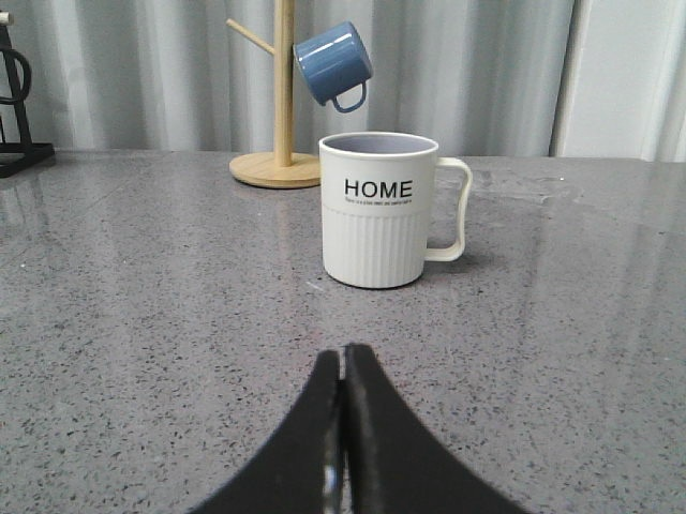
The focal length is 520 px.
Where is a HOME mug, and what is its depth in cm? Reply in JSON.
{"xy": [377, 209], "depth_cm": 33.3}
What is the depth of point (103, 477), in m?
0.206
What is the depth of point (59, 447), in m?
0.220
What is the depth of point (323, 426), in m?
0.081
